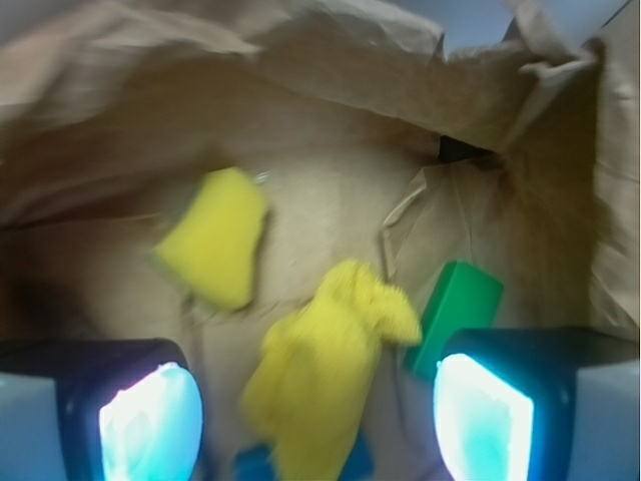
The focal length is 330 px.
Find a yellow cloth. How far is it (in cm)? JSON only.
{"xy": [305, 393], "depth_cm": 12.6}
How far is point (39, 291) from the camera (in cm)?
15.4
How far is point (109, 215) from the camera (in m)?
0.164
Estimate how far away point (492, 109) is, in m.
0.100
